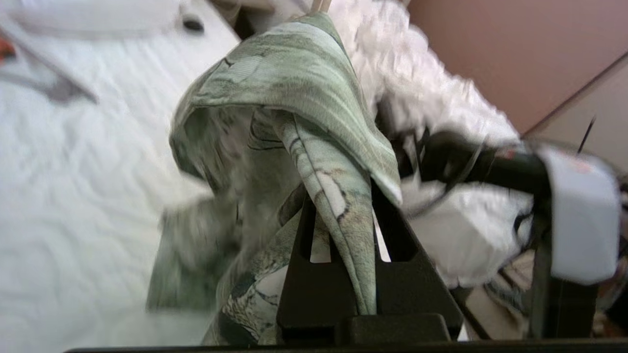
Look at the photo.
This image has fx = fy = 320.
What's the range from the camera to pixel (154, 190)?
58.7 centimeters.
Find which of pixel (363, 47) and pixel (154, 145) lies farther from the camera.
Pixel (363, 47).
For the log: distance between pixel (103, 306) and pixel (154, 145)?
32.9 centimeters.
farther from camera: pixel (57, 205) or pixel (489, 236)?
Pixel (489, 236).
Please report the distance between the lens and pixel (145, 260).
50.2 centimeters.
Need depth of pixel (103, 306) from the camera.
44.0 centimeters.
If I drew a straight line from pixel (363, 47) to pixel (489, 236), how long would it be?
92.3 centimeters.
